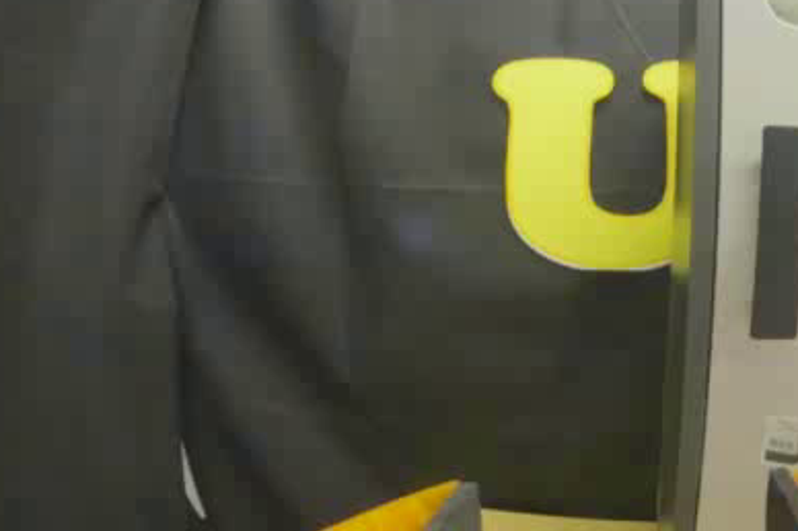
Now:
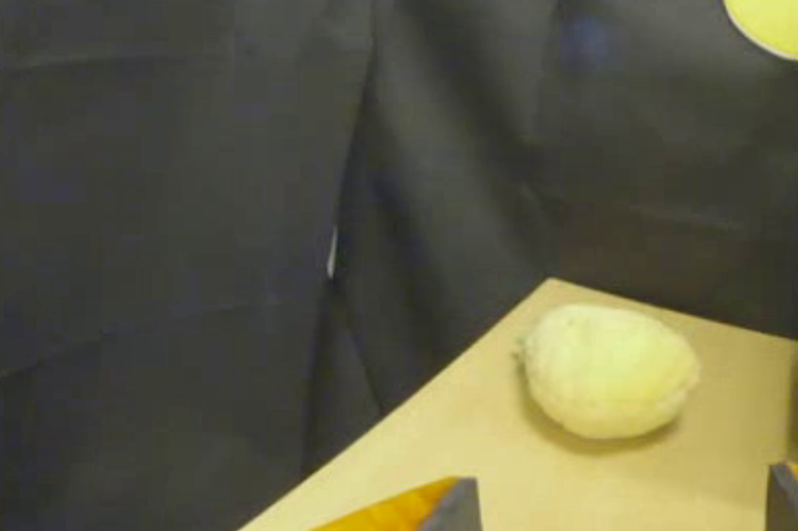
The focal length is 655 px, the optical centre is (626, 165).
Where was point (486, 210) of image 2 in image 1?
[326, 443]
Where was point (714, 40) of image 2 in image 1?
[508, 262]
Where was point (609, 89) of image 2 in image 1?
[412, 320]
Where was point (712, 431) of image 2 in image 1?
out of view
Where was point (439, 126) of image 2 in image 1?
[258, 369]
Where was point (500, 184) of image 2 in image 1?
[331, 420]
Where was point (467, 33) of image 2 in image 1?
[265, 275]
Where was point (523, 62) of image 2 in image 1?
[324, 300]
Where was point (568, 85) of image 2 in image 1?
[372, 319]
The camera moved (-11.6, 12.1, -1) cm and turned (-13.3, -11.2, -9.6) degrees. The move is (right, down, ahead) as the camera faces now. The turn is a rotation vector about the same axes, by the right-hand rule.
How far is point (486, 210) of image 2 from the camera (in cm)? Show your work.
In image 1: (326, 443)
Lens distortion: too large to triangulate
Depth ≈ 100.6 cm
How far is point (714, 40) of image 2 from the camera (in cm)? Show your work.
In image 1: (508, 262)
Lens distortion: too large to triangulate
Depth ≈ 89.0 cm
